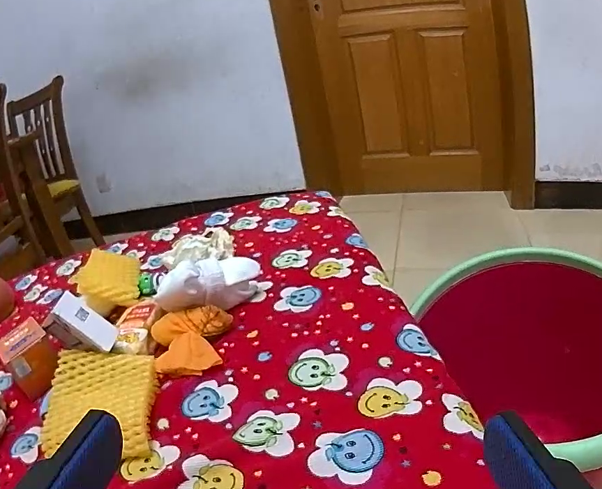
Input: Do you think the point at x=467, y=202 or the point at x=300, y=206 is closer to the camera?
Output: point at x=300, y=206
Input: Tell me the distance between the camera and the point at x=116, y=279. (in cm)
Output: 37.3
Input: Which is the far one, the point at x=164, y=472 or the point at x=469, y=139?
Output: point at x=469, y=139
Input: As seen in the photo, which lies farther from the camera: the point at x=233, y=347 or the point at x=331, y=79?
Output: point at x=331, y=79
Input: Tell me how far it is between the point at x=300, y=206 and the point at x=331, y=79. (in cm)
Output: 147.9
